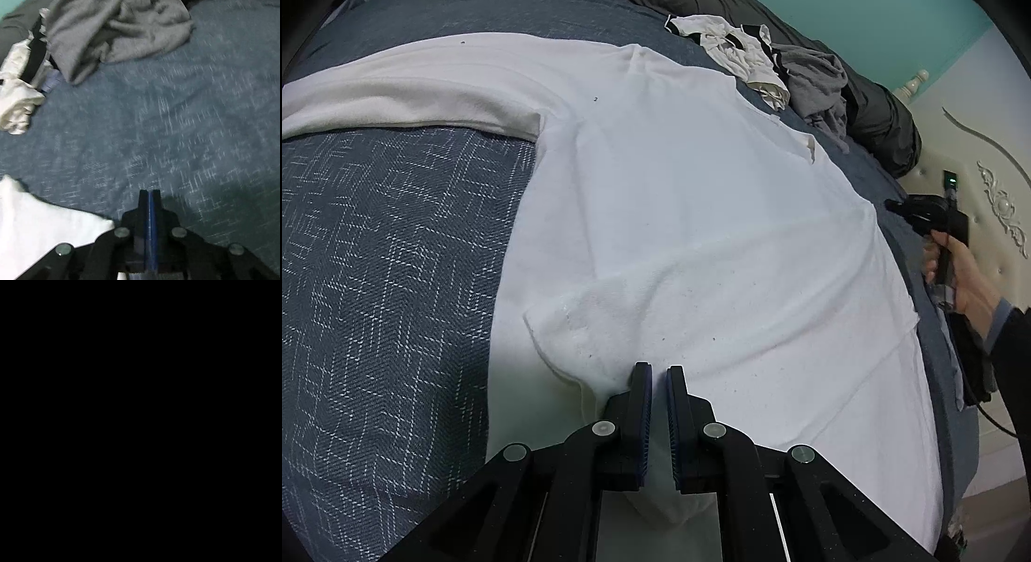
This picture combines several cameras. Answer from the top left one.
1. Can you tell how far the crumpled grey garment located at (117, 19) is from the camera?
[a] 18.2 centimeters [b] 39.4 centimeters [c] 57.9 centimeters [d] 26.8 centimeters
[d]
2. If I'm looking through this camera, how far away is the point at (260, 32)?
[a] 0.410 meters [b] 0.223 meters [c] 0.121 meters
[b]
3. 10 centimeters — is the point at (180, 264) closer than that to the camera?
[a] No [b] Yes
[b]
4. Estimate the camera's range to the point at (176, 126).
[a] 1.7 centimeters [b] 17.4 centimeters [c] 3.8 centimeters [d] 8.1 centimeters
[b]
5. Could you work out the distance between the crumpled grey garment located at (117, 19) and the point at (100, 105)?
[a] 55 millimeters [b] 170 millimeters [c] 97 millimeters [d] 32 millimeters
[b]
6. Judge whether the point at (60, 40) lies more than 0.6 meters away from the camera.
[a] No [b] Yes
[a]
